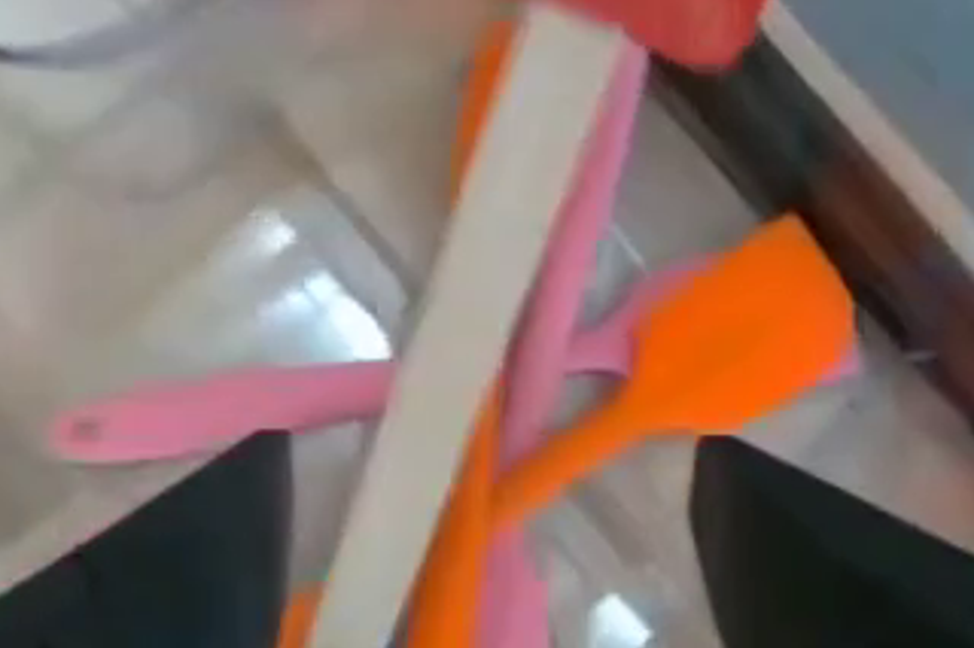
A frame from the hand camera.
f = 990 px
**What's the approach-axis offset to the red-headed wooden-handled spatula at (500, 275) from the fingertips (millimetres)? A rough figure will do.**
82 mm.

